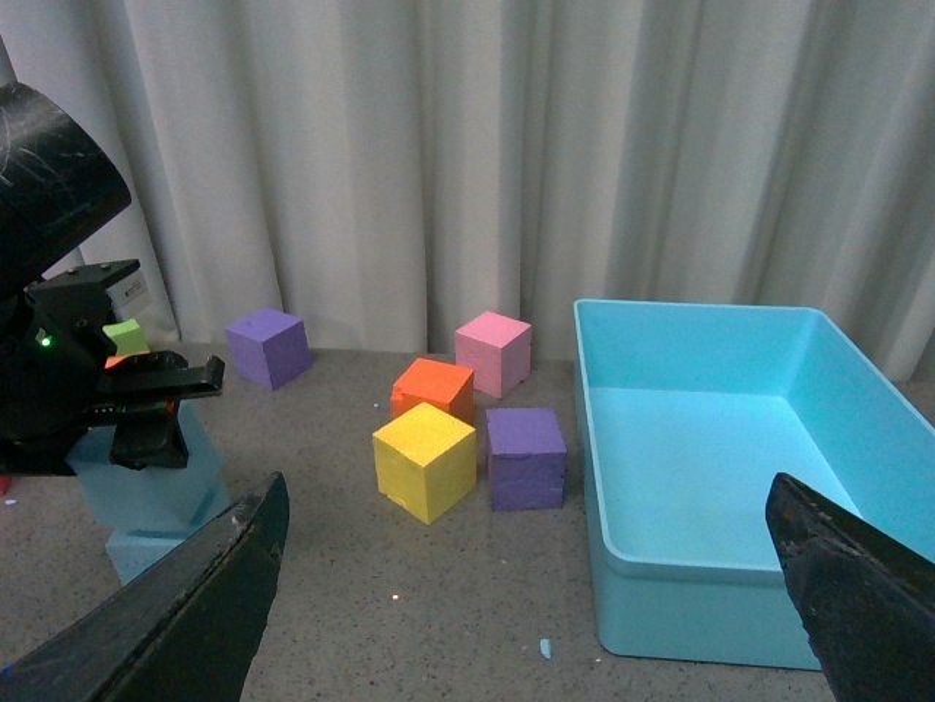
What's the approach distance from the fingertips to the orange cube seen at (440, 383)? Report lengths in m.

approx. 0.365 m

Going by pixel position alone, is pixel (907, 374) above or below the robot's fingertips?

above

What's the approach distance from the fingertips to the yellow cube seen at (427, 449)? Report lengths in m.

approx. 0.275 m

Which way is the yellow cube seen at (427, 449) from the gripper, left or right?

left

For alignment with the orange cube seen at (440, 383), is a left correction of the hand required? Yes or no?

yes

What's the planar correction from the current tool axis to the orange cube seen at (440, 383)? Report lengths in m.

left by 0.034 m, then down by 0.212 m

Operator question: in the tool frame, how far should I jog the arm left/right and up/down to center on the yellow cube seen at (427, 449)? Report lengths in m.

left by 0.040 m, then down by 0.214 m

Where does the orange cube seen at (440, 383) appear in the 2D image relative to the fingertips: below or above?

above

